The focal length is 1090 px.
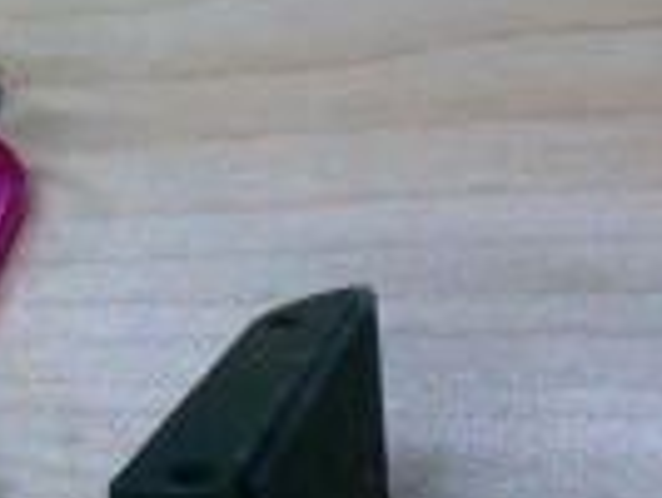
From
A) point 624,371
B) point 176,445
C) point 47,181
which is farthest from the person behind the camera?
point 47,181

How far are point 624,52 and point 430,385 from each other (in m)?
0.051

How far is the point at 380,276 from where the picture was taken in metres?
0.123

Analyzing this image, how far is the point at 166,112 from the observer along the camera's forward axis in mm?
142

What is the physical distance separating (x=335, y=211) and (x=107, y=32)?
4.3cm

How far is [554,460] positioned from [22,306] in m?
0.062

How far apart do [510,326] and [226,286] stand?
0.032 m

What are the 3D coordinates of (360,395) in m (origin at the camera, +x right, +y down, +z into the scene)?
(0.003, 0.012, 0.087)

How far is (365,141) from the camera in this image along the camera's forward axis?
0.439 ft

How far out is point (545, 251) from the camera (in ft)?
0.396

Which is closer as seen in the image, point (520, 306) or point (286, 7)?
point (520, 306)

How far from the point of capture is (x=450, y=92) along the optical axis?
0.136m

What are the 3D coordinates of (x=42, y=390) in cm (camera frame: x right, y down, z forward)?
(-2.9, 1.5, 12.4)

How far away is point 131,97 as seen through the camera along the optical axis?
0.145m

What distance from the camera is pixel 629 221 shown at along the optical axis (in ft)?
0.395

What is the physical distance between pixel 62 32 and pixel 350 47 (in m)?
0.037

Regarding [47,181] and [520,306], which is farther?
[47,181]

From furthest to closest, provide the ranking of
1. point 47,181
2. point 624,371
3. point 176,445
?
point 47,181
point 624,371
point 176,445

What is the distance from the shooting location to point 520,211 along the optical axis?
0.124 m

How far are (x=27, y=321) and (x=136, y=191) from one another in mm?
19

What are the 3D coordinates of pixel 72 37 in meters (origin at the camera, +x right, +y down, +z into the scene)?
(-0.031, -0.027, 0.152)

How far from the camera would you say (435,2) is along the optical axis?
0.144m

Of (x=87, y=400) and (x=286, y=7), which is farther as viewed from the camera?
(x=286, y=7)
